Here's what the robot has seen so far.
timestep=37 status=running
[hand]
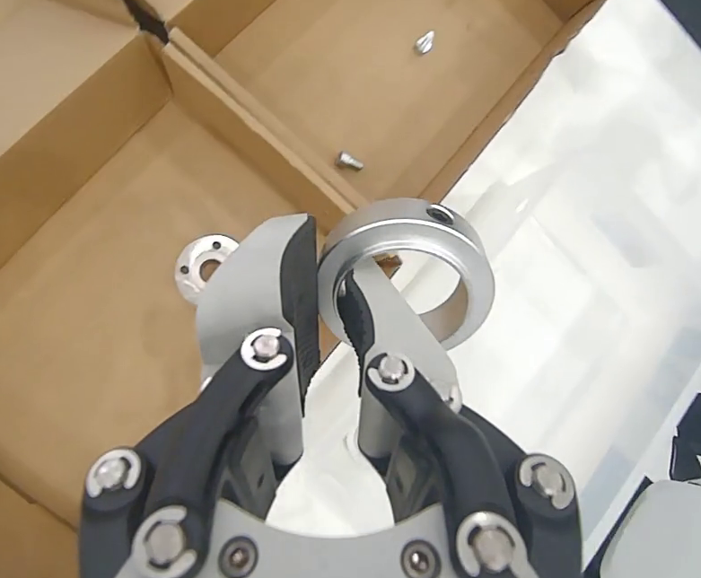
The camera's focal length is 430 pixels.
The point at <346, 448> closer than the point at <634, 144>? yes
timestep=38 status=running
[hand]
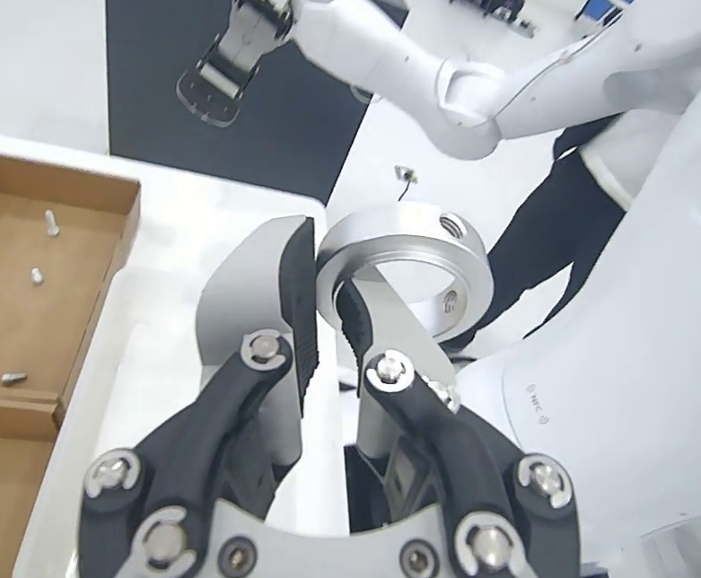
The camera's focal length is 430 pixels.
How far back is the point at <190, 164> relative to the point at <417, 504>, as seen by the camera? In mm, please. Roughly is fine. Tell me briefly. 1281 mm more distance.
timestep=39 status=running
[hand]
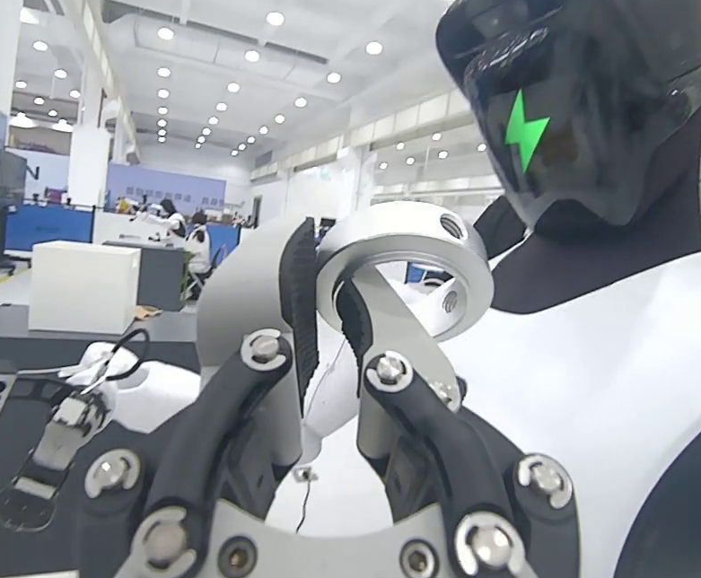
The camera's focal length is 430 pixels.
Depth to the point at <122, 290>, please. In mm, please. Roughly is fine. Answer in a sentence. It's roughly 1204 mm from the lens.
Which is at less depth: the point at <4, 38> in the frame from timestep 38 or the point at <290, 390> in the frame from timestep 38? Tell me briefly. the point at <290, 390> in the frame from timestep 38
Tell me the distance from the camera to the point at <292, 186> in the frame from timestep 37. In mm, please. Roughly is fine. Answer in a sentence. It's 307 mm away.
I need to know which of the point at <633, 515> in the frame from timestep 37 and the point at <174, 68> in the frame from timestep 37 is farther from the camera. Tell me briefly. Probably the point at <633, 515> in the frame from timestep 37.
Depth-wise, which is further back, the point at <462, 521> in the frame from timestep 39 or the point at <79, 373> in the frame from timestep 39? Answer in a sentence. The farther one is the point at <79, 373> in the frame from timestep 39.
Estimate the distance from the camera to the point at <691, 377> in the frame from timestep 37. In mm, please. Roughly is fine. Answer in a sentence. It's 330 mm away.
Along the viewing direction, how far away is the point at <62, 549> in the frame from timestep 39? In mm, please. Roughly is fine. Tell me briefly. About 1205 mm from the camera.
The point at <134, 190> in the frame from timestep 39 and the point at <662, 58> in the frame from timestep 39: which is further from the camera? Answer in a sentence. The point at <134, 190> in the frame from timestep 39 is further away.
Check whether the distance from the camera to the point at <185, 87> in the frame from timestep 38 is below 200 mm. no
